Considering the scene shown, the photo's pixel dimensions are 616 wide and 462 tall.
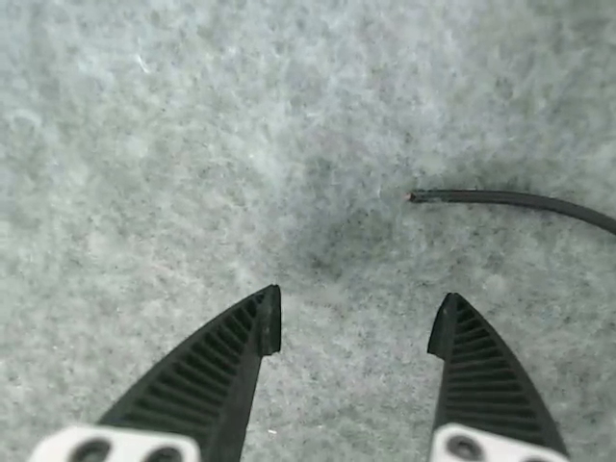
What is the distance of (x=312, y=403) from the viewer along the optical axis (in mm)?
147

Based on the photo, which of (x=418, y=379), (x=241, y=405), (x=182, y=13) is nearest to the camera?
(x=241, y=405)

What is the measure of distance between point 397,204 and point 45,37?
11.1 cm

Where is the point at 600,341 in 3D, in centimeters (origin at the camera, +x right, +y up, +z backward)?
(9.4, -3.7, -14.5)

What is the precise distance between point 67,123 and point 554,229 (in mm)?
150

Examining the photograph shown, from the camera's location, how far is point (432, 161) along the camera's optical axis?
0.131m

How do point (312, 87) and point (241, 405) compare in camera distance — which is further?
point (312, 87)

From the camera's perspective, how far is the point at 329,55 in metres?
0.124

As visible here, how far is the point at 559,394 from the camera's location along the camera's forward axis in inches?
5.87

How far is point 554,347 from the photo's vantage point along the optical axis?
5.72 inches

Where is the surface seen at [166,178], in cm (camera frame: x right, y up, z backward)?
(-4.5, 1.6, -13.0)

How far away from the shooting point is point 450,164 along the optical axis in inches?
5.17

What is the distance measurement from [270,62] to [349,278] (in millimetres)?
69

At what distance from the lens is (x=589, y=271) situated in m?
0.140

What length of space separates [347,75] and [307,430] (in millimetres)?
117

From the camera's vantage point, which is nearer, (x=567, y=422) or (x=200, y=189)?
(x=200, y=189)

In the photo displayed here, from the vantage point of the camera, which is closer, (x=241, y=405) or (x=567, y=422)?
(x=241, y=405)

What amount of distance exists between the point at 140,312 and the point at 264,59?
0.284 feet

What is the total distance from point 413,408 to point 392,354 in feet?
0.071

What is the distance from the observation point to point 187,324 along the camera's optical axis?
14.0cm

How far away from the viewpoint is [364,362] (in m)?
0.145

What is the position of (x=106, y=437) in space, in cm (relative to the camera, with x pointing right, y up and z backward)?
(-3.5, -3.4, -7.2)

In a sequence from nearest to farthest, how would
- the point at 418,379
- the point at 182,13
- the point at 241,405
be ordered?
the point at 241,405, the point at 182,13, the point at 418,379
